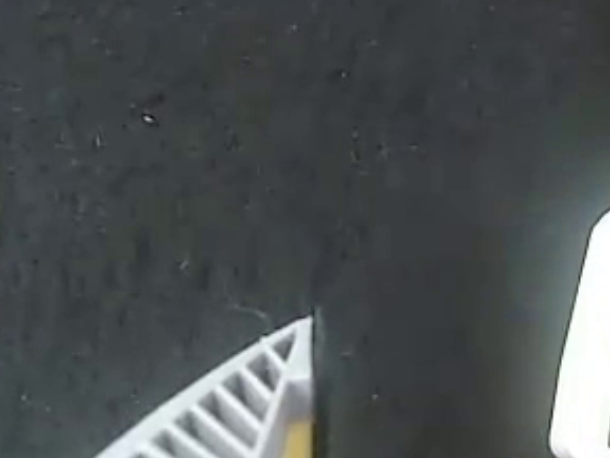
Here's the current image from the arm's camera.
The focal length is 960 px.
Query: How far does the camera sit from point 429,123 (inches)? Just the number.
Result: 7.8
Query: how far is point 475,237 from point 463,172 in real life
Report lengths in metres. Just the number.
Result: 0.014
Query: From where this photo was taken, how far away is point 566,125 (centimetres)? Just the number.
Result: 19.6
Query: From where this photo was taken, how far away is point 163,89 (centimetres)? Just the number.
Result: 20.3
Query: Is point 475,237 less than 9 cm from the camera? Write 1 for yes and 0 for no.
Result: 0
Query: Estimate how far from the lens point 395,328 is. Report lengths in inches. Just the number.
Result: 7.3
